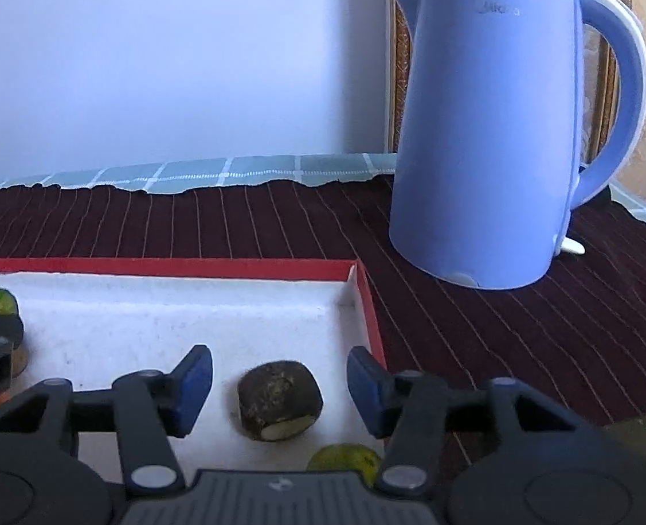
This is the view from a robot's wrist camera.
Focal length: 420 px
Operator: How far is the tray at (157, 267) from me, looking through this camera (inches)?
Robot: roughly 10.4 inches
Operator: How far is the blue kettle at (494, 132) from me, looking through this camera (inches)?
Robot: roughly 10.3 inches
Operator: How far is the spot at pixel (233, 432) from me, looking through this camera (inches)?
Robot: roughly 7.7 inches
Operator: How far is the dark striped cloth at (494, 334) from me, looking through this camera (inches)?
Robot: roughly 10.3 inches
Operator: How far is the yellow-green fruit at (343, 459) from me, looking through this camera (inches)?
Robot: roughly 6.1 inches
Operator: How far is the spot at pixel (555, 447) from me, looking through this camera (inches)?
Robot: roughly 2.4 inches
Operator: Compute the depth of the spot at pixel (461, 171) in camera coordinates. In inches, please.
Robot: roughly 11.1 inches
Operator: Depth of the spot at pixel (83, 339) from the viewer (inches)?
Robot: roughly 9.6 inches
